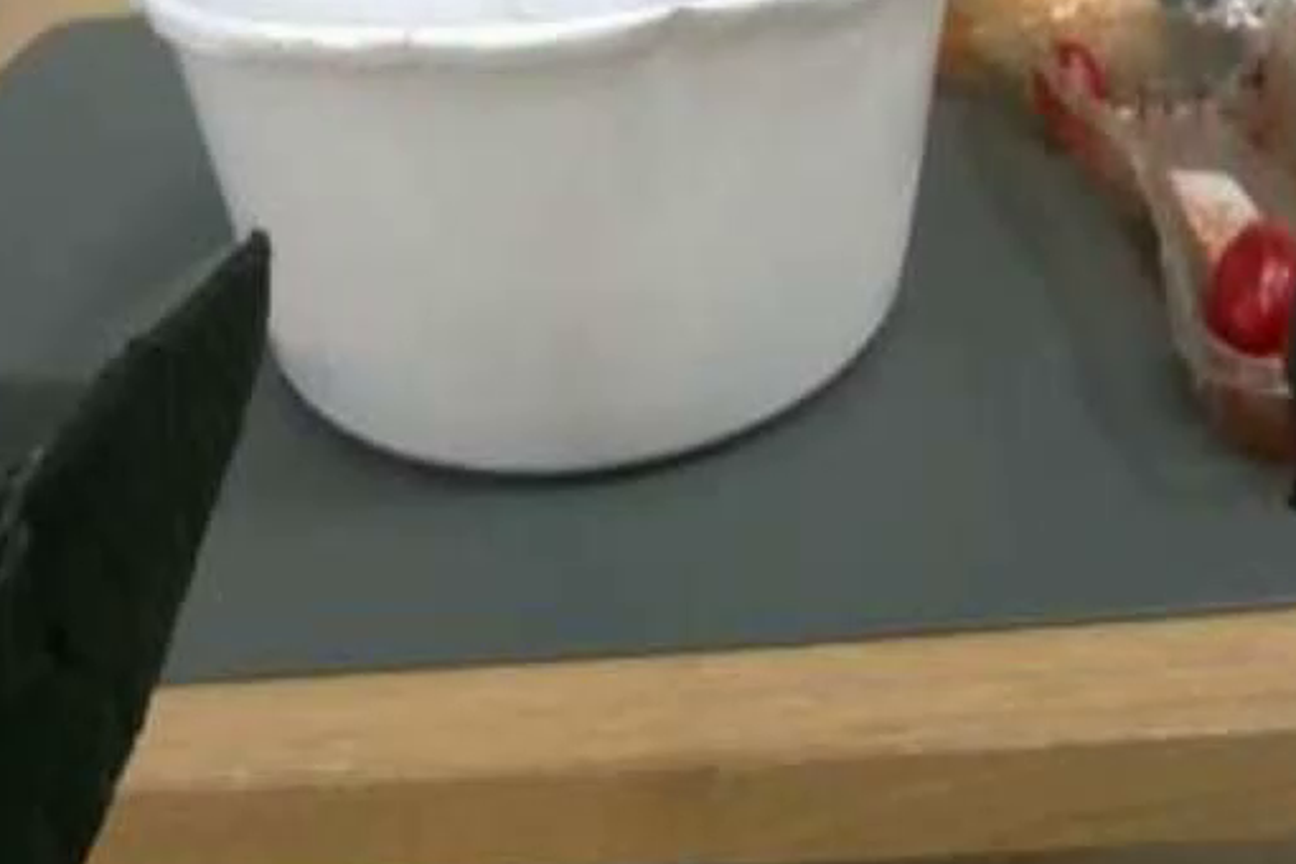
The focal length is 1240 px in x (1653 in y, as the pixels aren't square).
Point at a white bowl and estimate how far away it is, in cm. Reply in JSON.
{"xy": [565, 123], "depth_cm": 26.2}
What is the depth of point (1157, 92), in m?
0.438
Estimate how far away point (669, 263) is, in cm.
28.2
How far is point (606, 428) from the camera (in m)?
0.298
